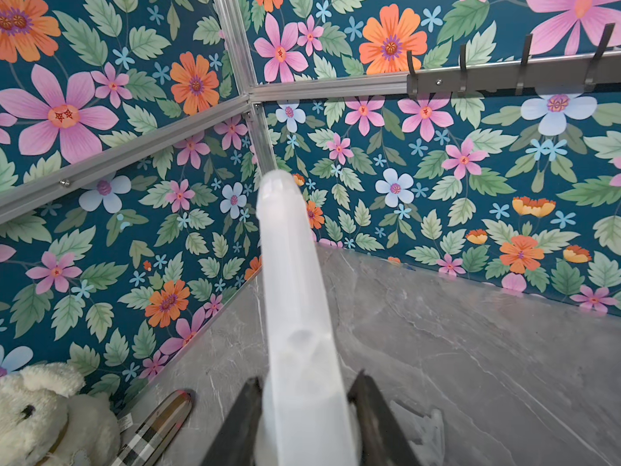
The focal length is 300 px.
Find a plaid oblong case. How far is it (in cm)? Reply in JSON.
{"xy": [143, 449], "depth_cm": 45.0}
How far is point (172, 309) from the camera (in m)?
0.672
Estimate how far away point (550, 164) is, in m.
0.474
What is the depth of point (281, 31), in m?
0.603
